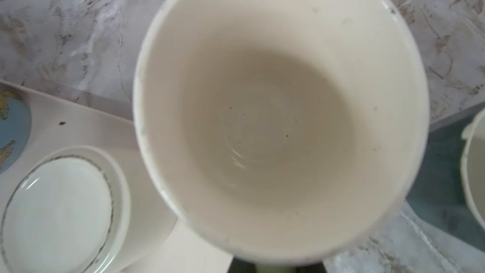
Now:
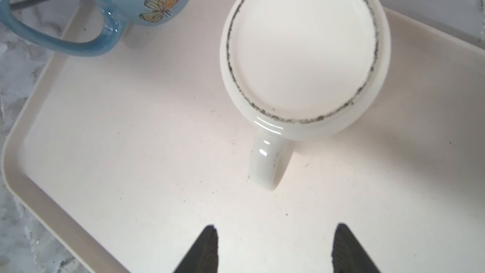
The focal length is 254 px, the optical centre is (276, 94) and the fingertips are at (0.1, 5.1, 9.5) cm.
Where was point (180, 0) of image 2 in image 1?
[11, 155]
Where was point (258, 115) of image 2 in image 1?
out of view
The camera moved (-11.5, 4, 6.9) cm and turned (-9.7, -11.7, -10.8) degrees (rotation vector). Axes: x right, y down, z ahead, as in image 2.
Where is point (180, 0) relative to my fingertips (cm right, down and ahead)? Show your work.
Match in image 1: (11, 155)
Lens distortion: small
With the camera's turn undone = (11, 155) rotated by (9.7, 11.7, 10.8) degrees = (101, 67)
Parallax in x = 101 - 180 = -79 px
Pixels from centre = 101 - 276 = -175 px
Depth = (focal length × move right - pixels from centre × move ahead) / parallax = (254 × (-11.5) - (-175) × 6.9) / (-79) = (-2921 - (-1207.5)) / (-79) = -1713.5 / (-79) = 21.7 cm
Right of the camera ≈ -8.2 cm
Down from the camera ≈ -7.4 cm
Offset = (right, down, depth) - fingertips = (-8.2, -7.4, 21.7) - (0.1, 5.1, 9.5) = (-8.3, -12.5, 12.2) cm
Between the fingers? no
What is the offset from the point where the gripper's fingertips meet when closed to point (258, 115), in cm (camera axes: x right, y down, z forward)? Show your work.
Match in image 1: out of view, so can't triangulate
Depth ≈ 11.6 cm
Right of the camera = (x - centre x) × depth / focal length = (258 - 276) × 11.6 / 254 = -0.8 cm
Down from the camera = (y - centre y) × depth / focal length = (115 - 94) × 11.6 / 254 = 1.0 cm
Offset = (right, down, depth) - fingertips = (-0.8, 1.0, 11.6) - (0.1, 5.1, 9.5) = (-0.9, -4.1, 2.1) cm
Between the fingers? no
